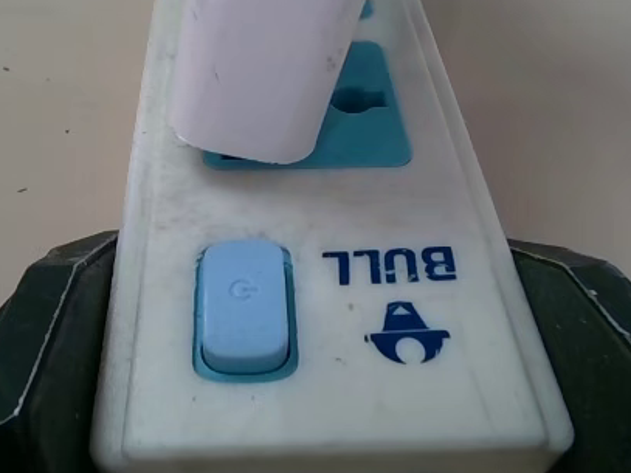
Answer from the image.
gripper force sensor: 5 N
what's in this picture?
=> a close-up of a white bull power strip with a light blue switch and a whitish object over its socket, between two dark gripper fingers.
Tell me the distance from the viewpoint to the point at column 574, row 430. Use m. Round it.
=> About 0.08 m.
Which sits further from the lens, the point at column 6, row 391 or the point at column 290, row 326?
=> The point at column 290, row 326.
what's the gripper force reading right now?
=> 5 N
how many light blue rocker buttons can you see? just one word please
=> one
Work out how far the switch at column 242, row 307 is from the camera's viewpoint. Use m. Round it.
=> About 0.08 m.
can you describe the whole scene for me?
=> a white power strip with blue sockets and a light blue button lies on a pale surface, with the bull name and logo upside down on it. a smooth whitish object sits over one of the sockets. dark gripper fingers show on the left and right edges.
